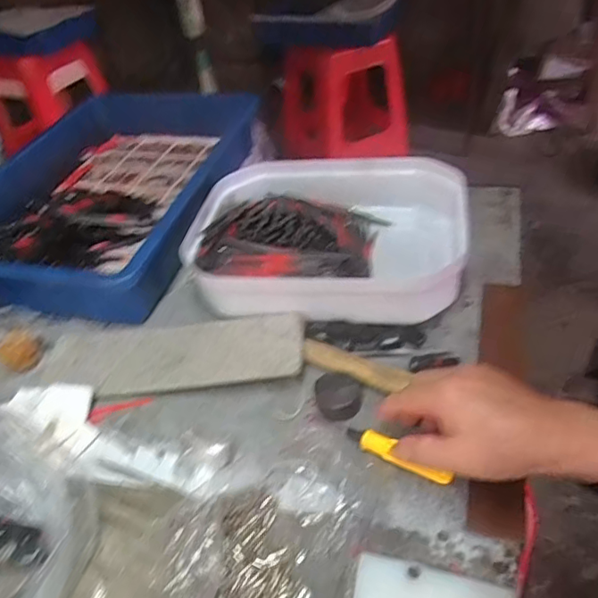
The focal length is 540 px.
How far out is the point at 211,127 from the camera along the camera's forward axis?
86.4 cm

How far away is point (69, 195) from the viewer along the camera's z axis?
73.5 cm

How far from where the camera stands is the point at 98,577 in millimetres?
367

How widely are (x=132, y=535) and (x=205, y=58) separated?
220.5 centimetres

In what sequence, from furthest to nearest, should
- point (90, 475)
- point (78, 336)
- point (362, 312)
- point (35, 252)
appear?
point (35, 252) → point (78, 336) → point (362, 312) → point (90, 475)

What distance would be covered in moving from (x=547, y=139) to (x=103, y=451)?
6.955ft

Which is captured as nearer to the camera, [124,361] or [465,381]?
[465,381]

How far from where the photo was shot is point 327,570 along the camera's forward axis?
35.0cm

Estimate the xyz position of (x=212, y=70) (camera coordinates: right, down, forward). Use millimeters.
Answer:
(-367, -976, 2291)

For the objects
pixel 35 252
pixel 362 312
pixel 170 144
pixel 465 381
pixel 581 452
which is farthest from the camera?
pixel 170 144

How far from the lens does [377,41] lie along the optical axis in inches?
65.11

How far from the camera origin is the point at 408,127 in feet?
7.155

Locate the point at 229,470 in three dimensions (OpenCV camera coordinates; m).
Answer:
(-0.053, 0.132, 0.414)

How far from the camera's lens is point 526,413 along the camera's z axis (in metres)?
0.329

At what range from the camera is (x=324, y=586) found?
1.128 ft

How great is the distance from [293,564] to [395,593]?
6.8cm

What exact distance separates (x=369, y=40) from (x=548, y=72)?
96.7 centimetres

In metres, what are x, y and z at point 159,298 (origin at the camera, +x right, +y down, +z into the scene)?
(-0.154, 0.000, 0.591)

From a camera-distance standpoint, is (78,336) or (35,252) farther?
(35,252)

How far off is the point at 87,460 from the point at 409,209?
0.427 metres

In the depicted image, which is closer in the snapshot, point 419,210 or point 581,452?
point 581,452

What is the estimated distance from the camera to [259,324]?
506 mm

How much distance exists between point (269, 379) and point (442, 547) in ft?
0.606
